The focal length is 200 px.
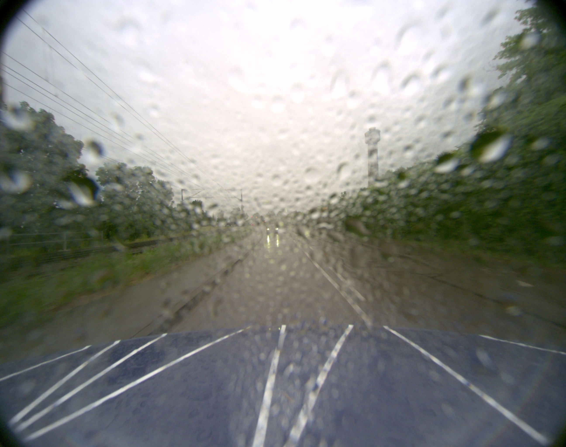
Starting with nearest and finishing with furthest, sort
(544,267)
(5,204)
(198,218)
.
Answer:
(544,267) → (5,204) → (198,218)

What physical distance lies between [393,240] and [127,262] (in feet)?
44.6

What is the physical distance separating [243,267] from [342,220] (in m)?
17.1

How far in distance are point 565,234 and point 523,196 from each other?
51.7 inches

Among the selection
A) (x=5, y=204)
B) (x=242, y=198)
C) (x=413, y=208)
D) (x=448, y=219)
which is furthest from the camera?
(x=242, y=198)

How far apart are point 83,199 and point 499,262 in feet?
75.2

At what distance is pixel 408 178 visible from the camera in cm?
1073

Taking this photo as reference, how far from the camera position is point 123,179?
20.9 meters

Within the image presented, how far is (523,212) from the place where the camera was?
5.70 meters

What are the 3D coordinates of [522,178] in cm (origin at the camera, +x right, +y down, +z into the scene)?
(640, -127, 533)

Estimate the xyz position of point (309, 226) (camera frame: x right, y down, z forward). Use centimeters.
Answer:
(618, 13, 4823)

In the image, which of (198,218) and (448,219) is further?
(198,218)

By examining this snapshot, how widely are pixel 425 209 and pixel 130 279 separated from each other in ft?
37.2

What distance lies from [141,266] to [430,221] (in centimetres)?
1174

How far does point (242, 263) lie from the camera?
28.6 ft

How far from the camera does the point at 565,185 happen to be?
197 inches

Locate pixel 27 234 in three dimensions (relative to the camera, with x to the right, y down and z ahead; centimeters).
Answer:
(-1557, 56, 1205)

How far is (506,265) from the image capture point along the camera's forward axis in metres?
5.87

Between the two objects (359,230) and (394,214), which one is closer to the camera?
(394,214)

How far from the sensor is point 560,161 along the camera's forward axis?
471 cm

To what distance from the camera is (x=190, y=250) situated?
8165 millimetres

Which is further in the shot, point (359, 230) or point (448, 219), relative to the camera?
point (359, 230)

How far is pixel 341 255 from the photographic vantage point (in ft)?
32.3
